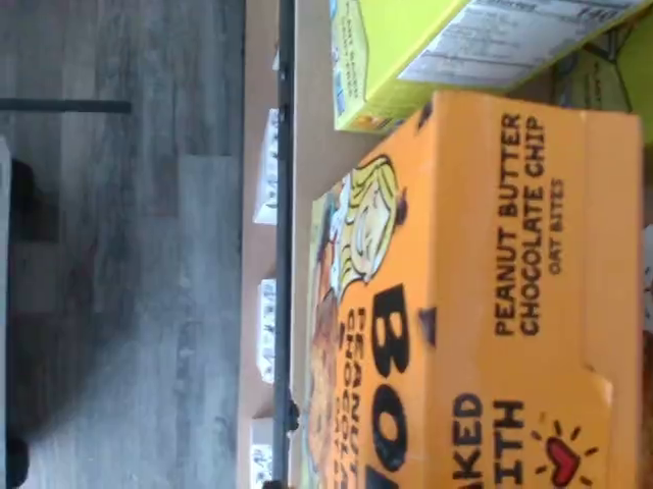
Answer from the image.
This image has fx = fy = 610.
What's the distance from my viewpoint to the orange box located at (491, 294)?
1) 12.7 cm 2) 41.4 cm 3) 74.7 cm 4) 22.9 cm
1
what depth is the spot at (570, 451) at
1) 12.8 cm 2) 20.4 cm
1
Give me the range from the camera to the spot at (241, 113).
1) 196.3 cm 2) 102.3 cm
2
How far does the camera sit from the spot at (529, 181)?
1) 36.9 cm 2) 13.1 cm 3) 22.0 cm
2
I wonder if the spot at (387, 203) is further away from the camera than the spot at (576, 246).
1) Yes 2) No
1
